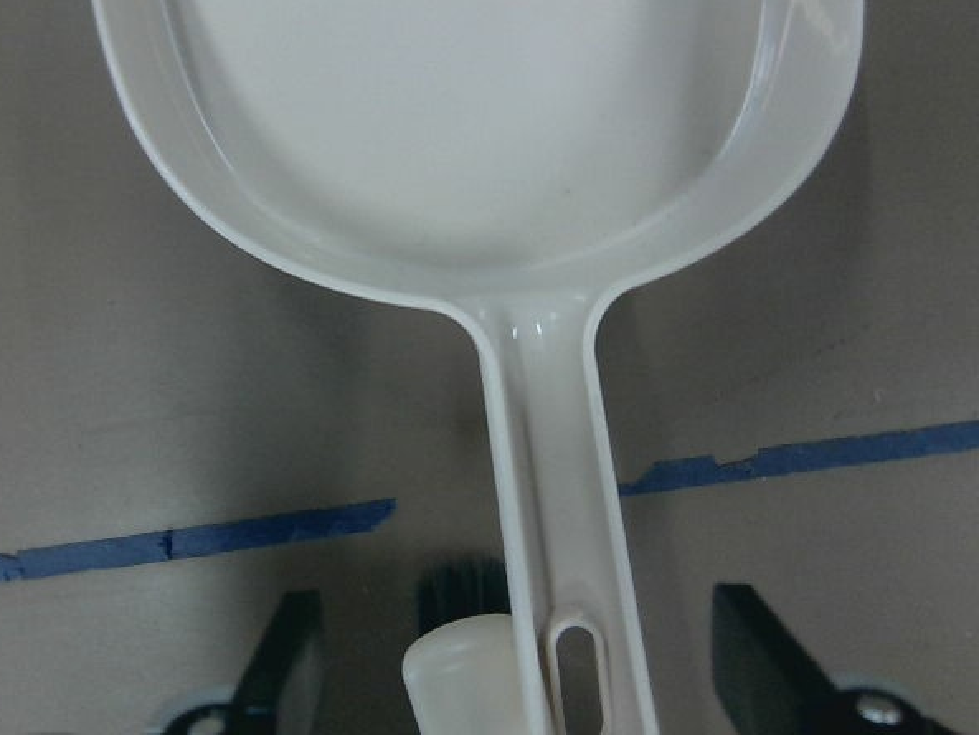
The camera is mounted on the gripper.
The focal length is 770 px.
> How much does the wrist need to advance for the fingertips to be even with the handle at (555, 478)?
0.040m
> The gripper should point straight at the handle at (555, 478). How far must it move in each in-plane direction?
Right: 0.013m, up: 0.018m
